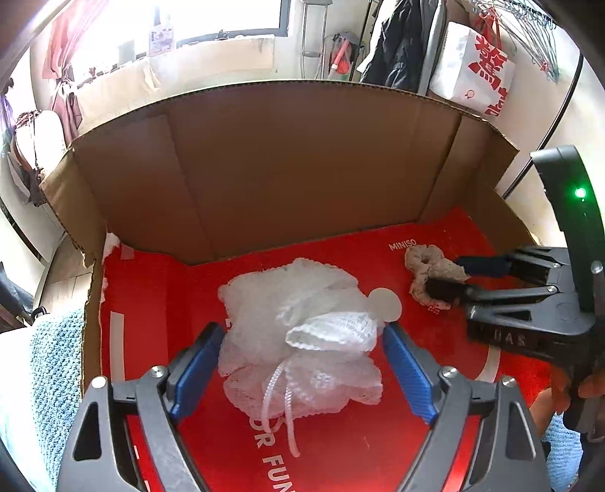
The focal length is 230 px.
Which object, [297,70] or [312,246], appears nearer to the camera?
[312,246]

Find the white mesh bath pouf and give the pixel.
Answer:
(299, 341)

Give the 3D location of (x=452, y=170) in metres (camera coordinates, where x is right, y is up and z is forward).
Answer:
(0.146, 0.091, 0.180)

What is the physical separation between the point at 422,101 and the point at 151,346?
9.77 inches

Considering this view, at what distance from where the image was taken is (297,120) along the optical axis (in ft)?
0.372

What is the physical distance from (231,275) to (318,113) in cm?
13.7

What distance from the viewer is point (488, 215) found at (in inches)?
7.55

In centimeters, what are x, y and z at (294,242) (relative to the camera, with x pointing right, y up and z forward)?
(-0.8, 1.9, 20.5)

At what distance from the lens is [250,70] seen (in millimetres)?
1050

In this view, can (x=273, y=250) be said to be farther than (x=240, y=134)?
Yes

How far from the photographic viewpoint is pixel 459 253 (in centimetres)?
22.3

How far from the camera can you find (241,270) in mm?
188

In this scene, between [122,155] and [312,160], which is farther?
[312,160]

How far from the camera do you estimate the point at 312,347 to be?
8.8cm

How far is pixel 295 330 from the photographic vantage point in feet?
0.292

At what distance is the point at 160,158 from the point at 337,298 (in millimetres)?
121

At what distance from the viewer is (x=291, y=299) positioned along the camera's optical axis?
3.88 inches

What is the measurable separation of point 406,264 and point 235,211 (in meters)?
0.155
